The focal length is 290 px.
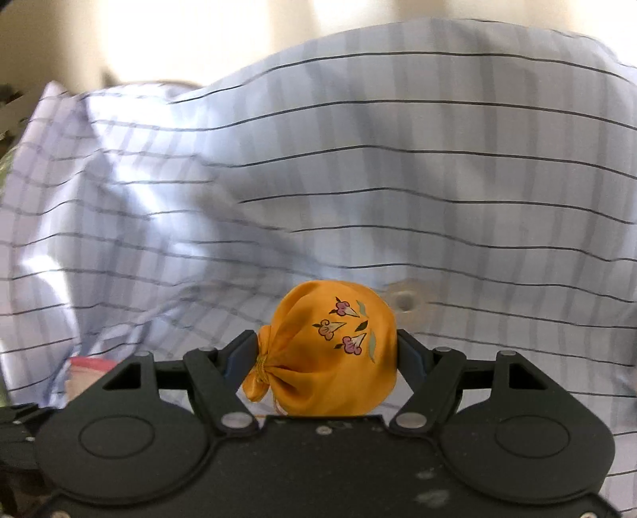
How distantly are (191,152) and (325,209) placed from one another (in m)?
0.163

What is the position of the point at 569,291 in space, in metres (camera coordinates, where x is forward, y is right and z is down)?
(0.205, 0.223, 0.026)

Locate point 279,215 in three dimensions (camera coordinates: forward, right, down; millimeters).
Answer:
(273, -43, -44)

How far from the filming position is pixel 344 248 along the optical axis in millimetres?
278

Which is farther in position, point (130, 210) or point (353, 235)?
point (130, 210)

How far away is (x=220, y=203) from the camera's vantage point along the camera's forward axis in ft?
0.870

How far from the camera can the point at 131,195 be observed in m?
0.304

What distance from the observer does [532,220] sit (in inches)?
7.67

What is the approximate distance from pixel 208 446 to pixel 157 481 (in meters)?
0.014

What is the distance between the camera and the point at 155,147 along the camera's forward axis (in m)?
0.281

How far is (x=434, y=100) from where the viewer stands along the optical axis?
0.180m

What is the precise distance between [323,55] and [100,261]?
0.314 m

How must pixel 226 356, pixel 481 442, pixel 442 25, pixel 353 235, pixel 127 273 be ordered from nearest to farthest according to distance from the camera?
1. pixel 481 442
2. pixel 226 356
3. pixel 442 25
4. pixel 353 235
5. pixel 127 273

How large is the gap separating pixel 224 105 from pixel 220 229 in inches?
4.89

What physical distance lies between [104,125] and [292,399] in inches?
15.20

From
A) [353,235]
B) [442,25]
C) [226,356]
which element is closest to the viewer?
[226,356]

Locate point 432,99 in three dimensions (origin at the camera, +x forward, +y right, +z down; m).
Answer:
(0.180, 0.076, -0.116)

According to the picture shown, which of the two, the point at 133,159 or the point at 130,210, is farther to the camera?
the point at 130,210

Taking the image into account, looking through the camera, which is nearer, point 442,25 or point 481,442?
point 481,442

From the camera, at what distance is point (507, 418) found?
0.050 meters

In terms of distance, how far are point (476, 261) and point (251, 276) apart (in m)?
0.242

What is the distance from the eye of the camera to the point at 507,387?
6.2cm

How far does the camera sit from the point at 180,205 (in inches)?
11.00
